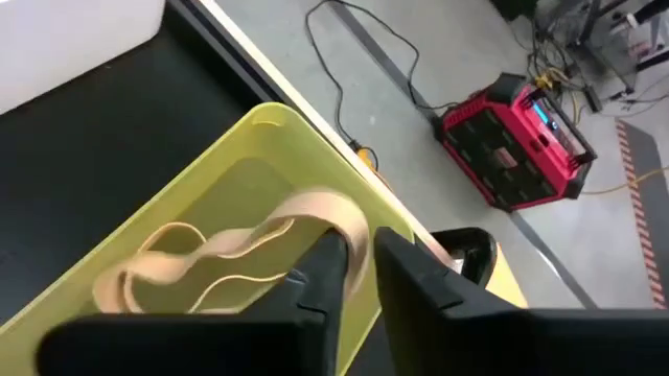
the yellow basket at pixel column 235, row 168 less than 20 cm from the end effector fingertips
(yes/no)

Yes.

